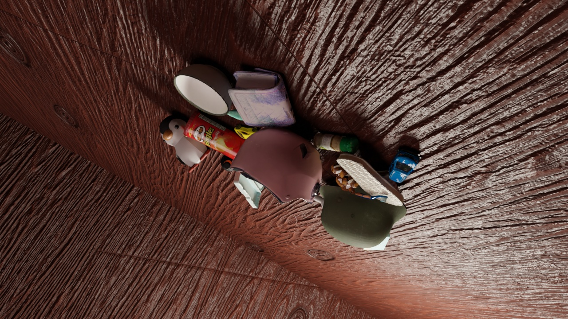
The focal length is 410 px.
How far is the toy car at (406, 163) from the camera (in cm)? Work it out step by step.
Edge pixels: (411, 150), (394, 181)
Actual size across the line of sight ≈ 8.3 cm
Size in the image = sqrt((411 - 394)^2 + (181 - 150)^2) = 35 px
Depth = focal length * actual size / size in the image = 410 * 8.3 / 35 = 97.2 cm
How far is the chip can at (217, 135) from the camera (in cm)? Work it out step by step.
Edge pixels: (187, 122), (239, 148)
Actual size across the line of sight ≈ 18.3 cm
Size in the image = sqrt((239 - 187)^2 + (148 - 122)^2) = 58 px
Depth = focal length * actual size / size in the image = 410 * 18.3 / 58 = 129.4 cm
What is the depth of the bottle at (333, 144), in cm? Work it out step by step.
Edge pixels: (313, 140), (358, 145)
Actual size across the line of sight ≈ 11.1 cm
Size in the image = sqrt((358 - 313)^2 + (145 - 140)^2) = 45 px
Depth = focal length * actual size / size in the image = 410 * 11.1 / 45 = 101.1 cm
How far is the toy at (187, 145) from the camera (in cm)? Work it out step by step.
Edge pixels: (165, 117), (200, 162)
Actual size across the line of sight ≈ 19.1 cm
Size in the image = sqrt((200 - 165)^2 + (162 - 117)^2) = 57 px
Depth = focal length * actual size / size in the image = 410 * 19.1 / 57 = 137.4 cm
